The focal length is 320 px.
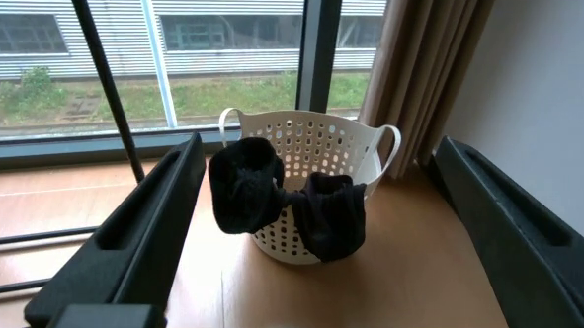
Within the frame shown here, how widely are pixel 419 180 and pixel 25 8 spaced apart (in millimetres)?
1518

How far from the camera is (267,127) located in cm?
95.9

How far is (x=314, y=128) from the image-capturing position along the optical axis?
3.252 ft

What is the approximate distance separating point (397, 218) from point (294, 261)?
0.421 m

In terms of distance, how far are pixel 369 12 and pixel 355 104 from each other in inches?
15.40

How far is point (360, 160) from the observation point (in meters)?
0.961

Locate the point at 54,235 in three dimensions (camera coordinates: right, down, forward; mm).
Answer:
(-678, 205, 917)

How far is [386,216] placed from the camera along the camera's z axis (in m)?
1.089

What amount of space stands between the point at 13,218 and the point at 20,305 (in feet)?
1.043

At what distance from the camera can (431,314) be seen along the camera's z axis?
82.0 centimetres

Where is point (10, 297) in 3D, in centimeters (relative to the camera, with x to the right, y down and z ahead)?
(-69.3, 33.0, 79.3)

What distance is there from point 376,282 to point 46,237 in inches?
37.11

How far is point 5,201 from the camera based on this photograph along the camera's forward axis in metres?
1.014

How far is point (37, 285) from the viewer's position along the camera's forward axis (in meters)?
0.812

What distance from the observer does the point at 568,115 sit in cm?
79.4

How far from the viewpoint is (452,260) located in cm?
96.0

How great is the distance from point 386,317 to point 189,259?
55.5 cm

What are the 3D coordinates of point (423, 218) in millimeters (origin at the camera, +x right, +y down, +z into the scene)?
(450, 188, 1092)
